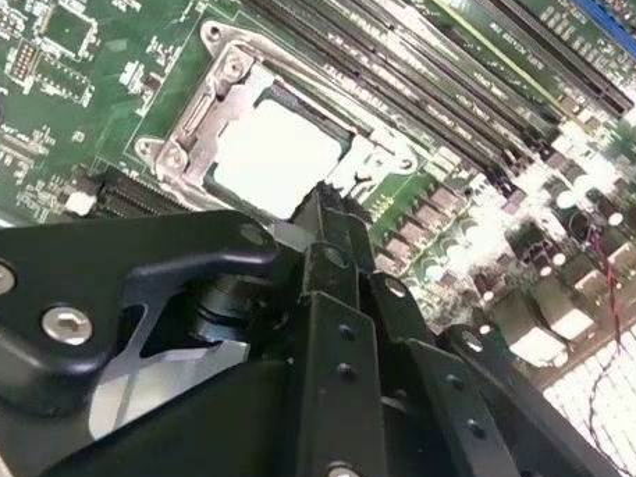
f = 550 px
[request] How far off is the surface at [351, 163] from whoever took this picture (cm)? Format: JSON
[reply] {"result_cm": 23.0}
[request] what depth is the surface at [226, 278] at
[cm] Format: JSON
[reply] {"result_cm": 10.4}
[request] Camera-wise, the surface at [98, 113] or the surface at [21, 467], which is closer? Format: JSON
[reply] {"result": "surface at [21, 467]"}
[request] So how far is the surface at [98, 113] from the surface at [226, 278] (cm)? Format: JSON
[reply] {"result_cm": 14.7}
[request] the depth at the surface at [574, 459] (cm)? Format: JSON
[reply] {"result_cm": 9.2}
